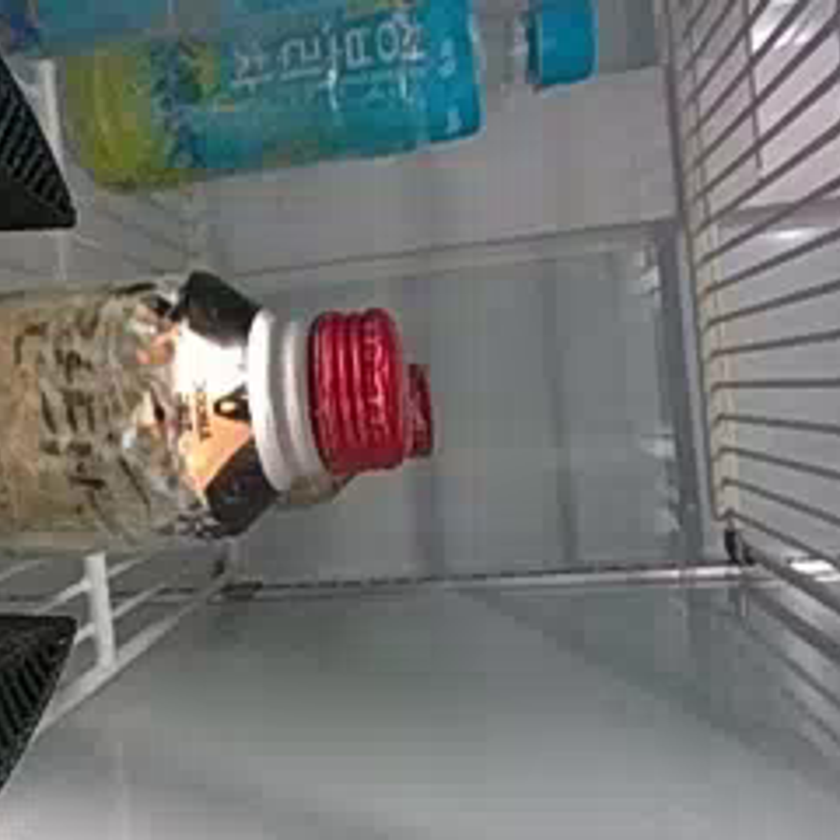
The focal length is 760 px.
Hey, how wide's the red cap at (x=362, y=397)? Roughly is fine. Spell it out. Two centimetres.
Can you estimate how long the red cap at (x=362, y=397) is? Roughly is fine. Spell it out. Four centimetres.
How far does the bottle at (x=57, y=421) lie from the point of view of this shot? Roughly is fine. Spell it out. Sixteen centimetres.
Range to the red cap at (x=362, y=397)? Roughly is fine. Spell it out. Seventeen centimetres.
